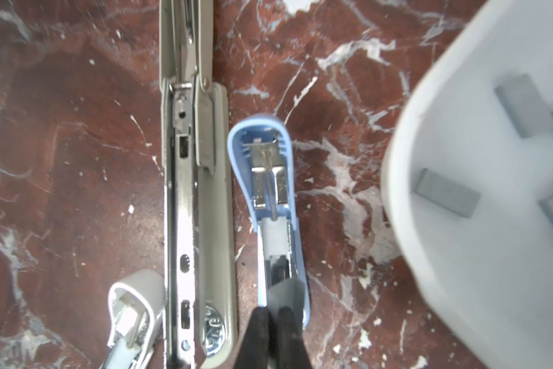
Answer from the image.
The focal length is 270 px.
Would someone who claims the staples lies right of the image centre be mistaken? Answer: No.
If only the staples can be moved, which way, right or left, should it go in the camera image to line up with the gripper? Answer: Left.
